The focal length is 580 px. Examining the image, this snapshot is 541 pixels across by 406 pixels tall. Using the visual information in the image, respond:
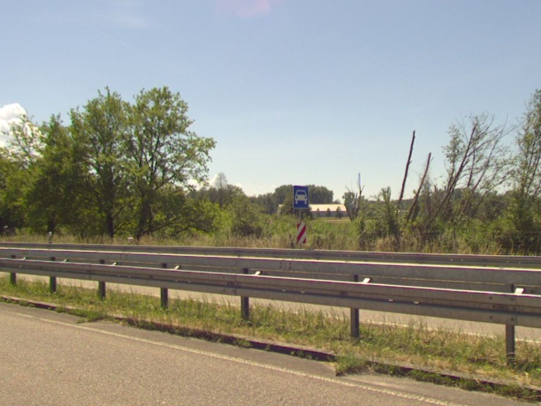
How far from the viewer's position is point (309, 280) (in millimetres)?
8250

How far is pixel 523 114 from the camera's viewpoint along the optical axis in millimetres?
28460

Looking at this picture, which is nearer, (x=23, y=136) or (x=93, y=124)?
(x=93, y=124)

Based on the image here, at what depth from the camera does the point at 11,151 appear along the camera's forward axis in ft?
182

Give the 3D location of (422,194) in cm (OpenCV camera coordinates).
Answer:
(759, -39, 2853)

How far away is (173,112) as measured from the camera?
48053mm

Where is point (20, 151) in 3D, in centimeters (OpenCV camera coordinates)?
(-2395, -482, 5657)

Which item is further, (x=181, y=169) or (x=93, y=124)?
(x=181, y=169)

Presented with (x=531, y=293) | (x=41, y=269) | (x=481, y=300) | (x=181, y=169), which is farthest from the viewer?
(x=181, y=169)

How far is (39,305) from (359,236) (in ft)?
66.4

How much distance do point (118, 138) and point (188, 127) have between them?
8.19m

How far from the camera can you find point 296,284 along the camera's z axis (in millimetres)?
7452

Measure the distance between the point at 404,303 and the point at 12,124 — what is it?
2221 inches

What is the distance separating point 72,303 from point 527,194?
22.3m

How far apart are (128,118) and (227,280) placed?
43.7 meters

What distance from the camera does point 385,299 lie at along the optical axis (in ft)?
21.6

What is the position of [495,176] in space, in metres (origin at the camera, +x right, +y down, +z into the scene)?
(11.47, -1.29, 29.15)

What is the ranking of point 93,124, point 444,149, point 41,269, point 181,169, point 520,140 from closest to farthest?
1. point 41,269
2. point 520,140
3. point 444,149
4. point 93,124
5. point 181,169

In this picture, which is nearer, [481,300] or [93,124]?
[481,300]

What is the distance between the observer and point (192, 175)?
4814cm

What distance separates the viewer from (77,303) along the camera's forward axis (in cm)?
1075

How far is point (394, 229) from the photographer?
94.3 ft

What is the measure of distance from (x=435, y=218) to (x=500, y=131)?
5823 mm
